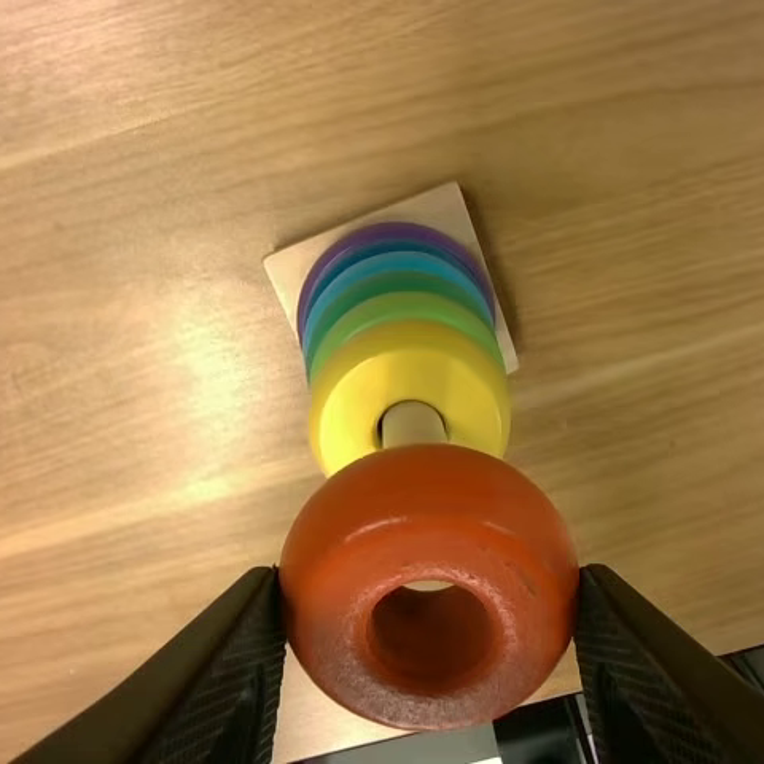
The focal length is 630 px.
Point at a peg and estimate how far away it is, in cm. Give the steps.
Location: (411, 424)
Opposite edges: (379, 426), (442, 420)
Size in the image = √((442 - 379)² + (426 - 420)²) = 63 px
Real size ≈ 1.5 cm
Distance = focal length · real size / size in the image = 630 · 1.5 / 63 = 15.0 cm
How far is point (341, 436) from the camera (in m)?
0.158
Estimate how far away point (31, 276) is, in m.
0.264
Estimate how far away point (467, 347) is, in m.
0.159
